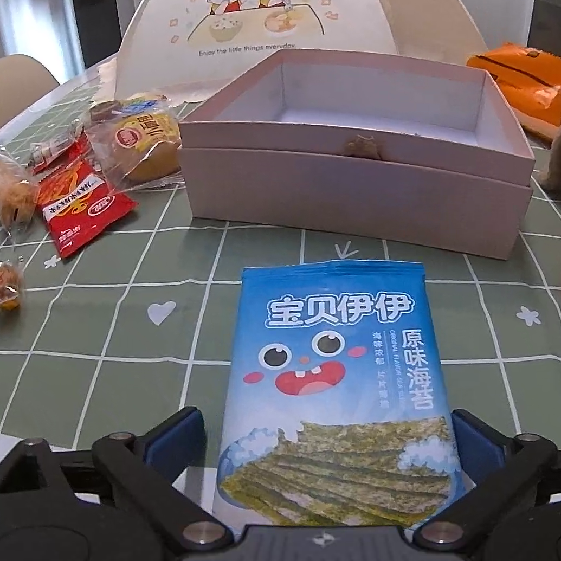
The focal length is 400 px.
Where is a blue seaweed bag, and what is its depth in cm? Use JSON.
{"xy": [338, 420], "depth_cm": 14.0}
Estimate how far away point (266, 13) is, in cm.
37.6
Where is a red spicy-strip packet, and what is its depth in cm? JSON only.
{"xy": [79, 205], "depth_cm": 24.6}
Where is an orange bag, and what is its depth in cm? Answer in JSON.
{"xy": [530, 78], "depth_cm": 32.9}
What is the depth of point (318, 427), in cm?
13.9
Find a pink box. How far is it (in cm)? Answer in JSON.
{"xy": [265, 149], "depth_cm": 20.0}
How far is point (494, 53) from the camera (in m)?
0.345
